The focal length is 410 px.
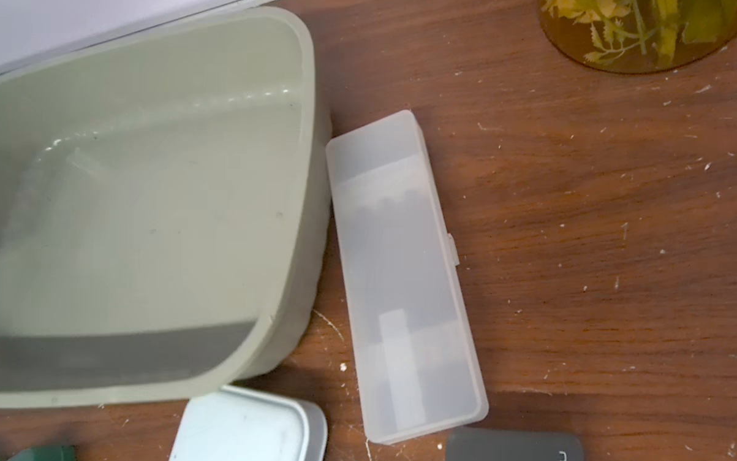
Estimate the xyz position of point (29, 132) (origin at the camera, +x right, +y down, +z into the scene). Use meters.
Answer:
(-0.310, -0.079, 0.437)

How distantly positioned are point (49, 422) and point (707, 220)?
0.487m

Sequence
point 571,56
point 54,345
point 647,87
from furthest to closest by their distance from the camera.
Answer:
point 54,345 > point 571,56 > point 647,87

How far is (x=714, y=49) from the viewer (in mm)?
251

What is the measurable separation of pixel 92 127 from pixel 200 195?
156mm

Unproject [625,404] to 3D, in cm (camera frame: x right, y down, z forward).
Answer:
(13.7, 8.6, 19.6)

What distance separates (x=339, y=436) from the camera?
25.1cm

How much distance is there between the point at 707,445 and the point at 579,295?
3.65 inches

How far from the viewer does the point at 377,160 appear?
292 millimetres

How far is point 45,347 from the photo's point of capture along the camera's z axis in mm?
364

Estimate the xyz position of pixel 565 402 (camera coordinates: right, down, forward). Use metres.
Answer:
(0.109, 0.089, 0.208)

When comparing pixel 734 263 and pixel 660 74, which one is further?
pixel 660 74

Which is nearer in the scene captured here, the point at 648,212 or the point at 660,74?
the point at 648,212

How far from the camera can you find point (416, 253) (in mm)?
255

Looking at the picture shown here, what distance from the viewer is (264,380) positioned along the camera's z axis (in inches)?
11.24

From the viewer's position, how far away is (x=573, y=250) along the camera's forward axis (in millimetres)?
239

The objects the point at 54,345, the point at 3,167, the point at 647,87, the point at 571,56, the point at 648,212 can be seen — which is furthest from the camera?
the point at 3,167

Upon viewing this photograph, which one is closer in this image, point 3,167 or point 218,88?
point 218,88

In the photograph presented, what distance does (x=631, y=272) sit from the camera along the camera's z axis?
0.221 metres

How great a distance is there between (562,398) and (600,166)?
5.43 inches

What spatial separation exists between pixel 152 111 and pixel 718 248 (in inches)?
17.68

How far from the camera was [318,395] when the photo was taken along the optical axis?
0.877ft

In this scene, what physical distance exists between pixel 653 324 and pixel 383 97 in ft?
0.809
